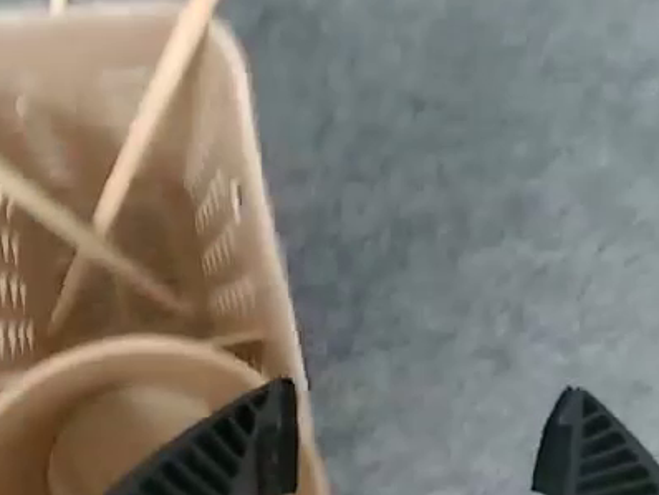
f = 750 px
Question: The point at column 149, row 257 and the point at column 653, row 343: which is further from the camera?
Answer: The point at column 653, row 343

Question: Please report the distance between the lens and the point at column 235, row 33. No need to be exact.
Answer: Around 329 mm

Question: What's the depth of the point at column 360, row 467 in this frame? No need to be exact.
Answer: Around 324 mm

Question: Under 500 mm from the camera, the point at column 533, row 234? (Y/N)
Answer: Y

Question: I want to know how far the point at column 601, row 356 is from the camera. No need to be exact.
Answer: Around 358 mm

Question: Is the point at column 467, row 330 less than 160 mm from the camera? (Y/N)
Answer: N

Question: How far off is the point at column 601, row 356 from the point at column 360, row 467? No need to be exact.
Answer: Around 129 mm

